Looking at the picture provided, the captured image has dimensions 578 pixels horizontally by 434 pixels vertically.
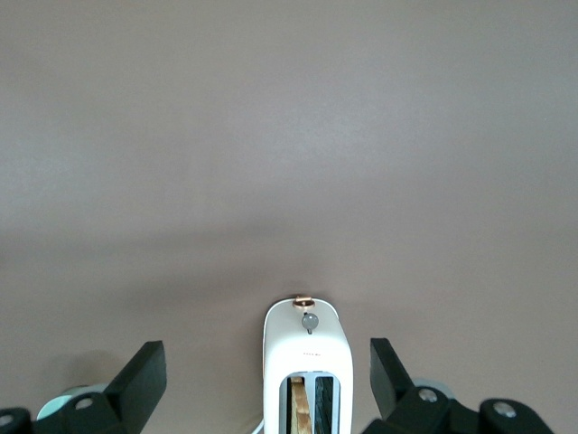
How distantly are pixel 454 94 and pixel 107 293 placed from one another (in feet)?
2.349

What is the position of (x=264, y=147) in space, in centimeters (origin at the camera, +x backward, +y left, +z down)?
(-60.8, 4.7, -12.2)

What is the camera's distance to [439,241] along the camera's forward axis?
25.26 inches

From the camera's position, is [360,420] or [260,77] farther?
[360,420]

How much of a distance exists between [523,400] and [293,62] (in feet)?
2.575

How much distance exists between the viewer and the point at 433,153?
619 millimetres

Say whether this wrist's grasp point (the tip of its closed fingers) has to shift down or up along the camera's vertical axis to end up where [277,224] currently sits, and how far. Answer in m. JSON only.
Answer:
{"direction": "up", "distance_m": 0.049}

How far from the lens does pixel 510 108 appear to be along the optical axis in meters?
0.611

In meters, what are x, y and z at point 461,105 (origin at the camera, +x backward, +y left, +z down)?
(-0.608, -0.297, -0.198)

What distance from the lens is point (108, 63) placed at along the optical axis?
1.902 feet

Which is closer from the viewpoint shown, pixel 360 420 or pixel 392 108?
pixel 392 108

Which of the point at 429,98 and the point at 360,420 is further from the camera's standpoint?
the point at 360,420

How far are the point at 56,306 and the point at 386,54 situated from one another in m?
0.739

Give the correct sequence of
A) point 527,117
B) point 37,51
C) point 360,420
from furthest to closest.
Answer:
point 360,420 > point 527,117 > point 37,51

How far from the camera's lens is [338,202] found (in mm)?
625

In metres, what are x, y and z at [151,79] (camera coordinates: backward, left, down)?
(-0.585, 0.236, -0.235)

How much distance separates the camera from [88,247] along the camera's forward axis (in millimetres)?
622

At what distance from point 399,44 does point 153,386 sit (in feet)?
2.062

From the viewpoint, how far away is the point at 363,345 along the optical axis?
665 millimetres

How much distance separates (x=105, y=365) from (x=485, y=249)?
2.450 ft

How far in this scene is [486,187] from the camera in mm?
630

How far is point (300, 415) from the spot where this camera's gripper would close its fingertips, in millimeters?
396

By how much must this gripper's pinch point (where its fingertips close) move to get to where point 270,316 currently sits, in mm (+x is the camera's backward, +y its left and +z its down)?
(-447, 26, 111)

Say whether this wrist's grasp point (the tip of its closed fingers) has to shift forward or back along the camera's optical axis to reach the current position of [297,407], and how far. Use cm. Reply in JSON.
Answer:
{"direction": "forward", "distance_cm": 33.0}

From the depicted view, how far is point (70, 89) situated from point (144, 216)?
0.800 ft

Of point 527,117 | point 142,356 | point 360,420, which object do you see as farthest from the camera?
point 360,420

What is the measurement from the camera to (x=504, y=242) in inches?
25.42
